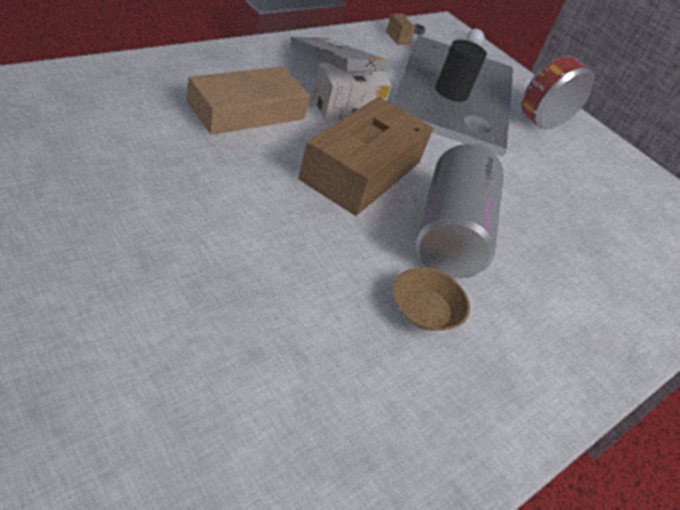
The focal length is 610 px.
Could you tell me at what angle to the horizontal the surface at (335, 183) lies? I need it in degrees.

90°.

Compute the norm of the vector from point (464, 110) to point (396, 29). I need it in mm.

180 millimetres.

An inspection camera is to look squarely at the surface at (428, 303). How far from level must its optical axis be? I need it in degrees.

90°.

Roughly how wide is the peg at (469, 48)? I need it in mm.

43 millimetres.

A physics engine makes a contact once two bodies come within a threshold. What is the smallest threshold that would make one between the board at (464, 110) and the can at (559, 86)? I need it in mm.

13 millimetres.

